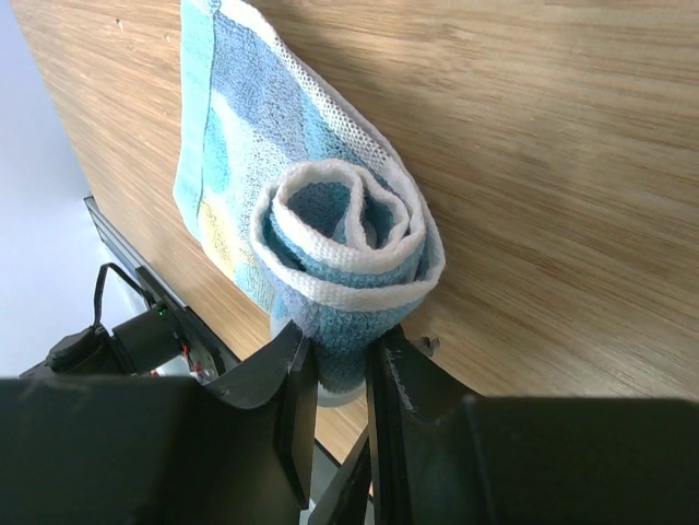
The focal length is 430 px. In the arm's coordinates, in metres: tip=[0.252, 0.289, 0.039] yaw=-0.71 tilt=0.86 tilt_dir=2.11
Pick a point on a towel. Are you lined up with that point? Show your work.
Towel: at (297, 197)
Where the gripper would land if lowered straight down: (395, 281)
Offset right in the image ~ -0.003 m
Offset up in the image ~ 0.049 m
Image right, in the arm's axes = (cos(yaw), sin(yaw)) = (cos(-0.71), sin(-0.71)) = (0.758, -0.652)
Image up, in the arm's axes = (-sin(yaw), cos(yaw)) = (0.652, 0.758)
Move = offset right * image right + offset up * image up = -0.003 * (0.758, -0.652) + 0.049 * (0.652, 0.758) = (0.030, 0.039) m
New position = tip + move = (0.252, 0.289) + (0.030, 0.039) = (0.282, 0.328) m
Distance to move = sqrt(0.030**2 + 0.039**2) = 0.049 m
Lined up (within 0.02 m)? 0.049 >= 0.02, so no
